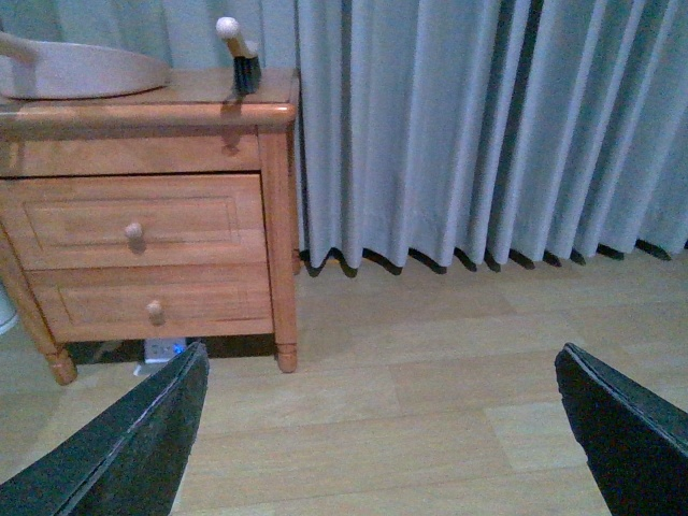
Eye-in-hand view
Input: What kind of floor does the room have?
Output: A light, wood-look floor
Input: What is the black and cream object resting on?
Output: The top of the wooden cabinet
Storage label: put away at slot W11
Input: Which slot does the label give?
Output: W11
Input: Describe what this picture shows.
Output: A wooden cabinet with round-knobbed drawers stands beside a long blue-grey curtain on a pale floor, with a pale rounded object and a black and cream object on top and two dark gripper fingers in the foreground.
Input: Tell me how far into the scene the point at (242, 59) sits, measured from the camera. I need it in cm.
Output: 60.6 centimeters
